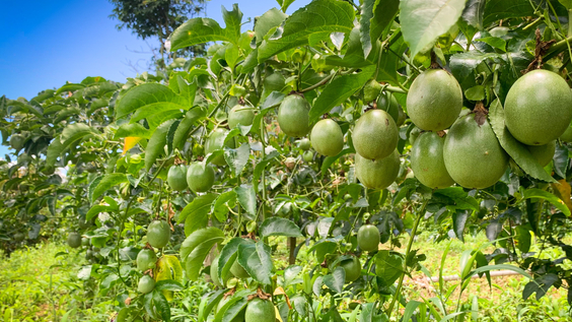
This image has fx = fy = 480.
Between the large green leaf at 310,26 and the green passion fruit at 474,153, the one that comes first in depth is the green passion fruit.
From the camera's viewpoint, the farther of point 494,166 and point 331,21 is point 331,21.
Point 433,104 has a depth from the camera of 40.6 cm.
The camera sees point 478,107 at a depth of 42.3 cm.
